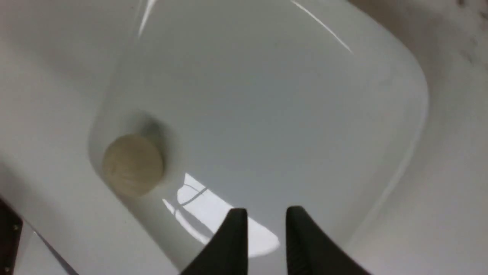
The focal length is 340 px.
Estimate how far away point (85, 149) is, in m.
0.39
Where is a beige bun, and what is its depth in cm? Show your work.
Position in the image: (132, 164)
Edges: (112, 142), (154, 187)
Apparent size = sqrt((154 - 112)^2 + (187 - 142)^2) = 62 px
Actual size ≈ 6.0 cm
Depth = focal length * actual size / apparent size = 340 * 6.0 / 62 = 32.9 cm
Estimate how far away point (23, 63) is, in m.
0.41
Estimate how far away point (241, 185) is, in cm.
29.6
